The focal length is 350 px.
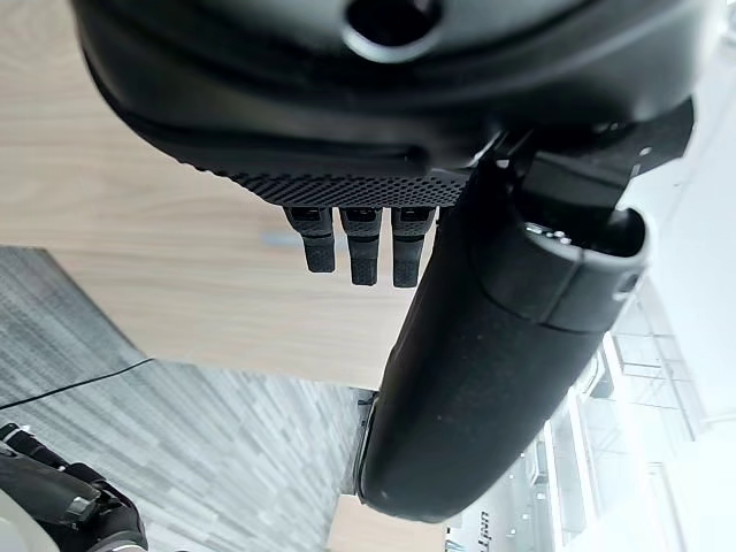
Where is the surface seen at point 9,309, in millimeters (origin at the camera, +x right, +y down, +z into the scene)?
(-674, 37, 616)

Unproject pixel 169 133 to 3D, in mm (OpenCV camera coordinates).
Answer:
(-35, -25, 56)

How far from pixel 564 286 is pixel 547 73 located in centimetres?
3.0

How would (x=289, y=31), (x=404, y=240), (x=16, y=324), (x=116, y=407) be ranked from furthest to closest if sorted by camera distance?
(x=116, y=407) > (x=16, y=324) > (x=404, y=240) > (x=289, y=31)

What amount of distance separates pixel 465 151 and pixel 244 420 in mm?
1417

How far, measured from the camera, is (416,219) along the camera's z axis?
12.8cm

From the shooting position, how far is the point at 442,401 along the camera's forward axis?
7.0 centimetres

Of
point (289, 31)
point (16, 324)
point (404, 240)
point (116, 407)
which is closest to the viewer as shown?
point (289, 31)

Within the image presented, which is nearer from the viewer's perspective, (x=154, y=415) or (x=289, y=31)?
(x=289, y=31)

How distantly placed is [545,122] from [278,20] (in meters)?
0.037

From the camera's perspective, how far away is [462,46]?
42mm

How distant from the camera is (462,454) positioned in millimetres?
75

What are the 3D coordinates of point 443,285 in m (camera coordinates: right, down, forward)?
(0.011, -0.001, 0.066)

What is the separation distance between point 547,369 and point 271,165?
0.200 ft

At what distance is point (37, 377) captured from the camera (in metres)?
0.673

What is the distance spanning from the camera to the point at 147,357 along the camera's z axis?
886 mm

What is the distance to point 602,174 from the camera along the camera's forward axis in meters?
0.052

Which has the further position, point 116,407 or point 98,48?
point 116,407

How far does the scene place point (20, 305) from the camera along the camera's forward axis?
0.631 m

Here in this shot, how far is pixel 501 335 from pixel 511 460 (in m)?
0.031

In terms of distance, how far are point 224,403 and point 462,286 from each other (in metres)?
1.281

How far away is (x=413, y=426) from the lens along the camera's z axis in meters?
0.074

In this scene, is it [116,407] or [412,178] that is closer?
[412,178]
